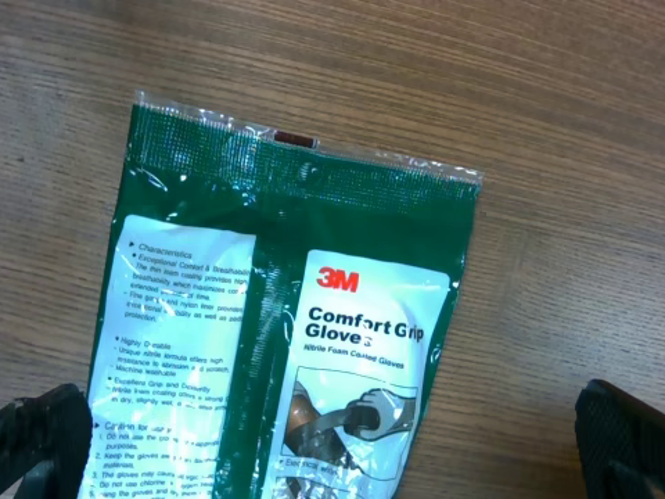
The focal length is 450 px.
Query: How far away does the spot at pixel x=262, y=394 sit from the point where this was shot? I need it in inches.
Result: 7
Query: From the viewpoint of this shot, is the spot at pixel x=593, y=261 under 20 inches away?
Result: yes
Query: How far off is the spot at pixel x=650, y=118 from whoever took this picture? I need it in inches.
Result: 8
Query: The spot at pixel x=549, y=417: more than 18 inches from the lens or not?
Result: no
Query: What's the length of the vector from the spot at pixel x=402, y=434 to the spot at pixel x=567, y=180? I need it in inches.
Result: 5
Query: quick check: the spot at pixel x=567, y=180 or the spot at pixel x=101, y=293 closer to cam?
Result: spot at pixel x=101, y=293
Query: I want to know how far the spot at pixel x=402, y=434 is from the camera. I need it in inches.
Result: 7
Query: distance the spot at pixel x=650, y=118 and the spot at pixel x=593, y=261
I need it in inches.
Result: 3
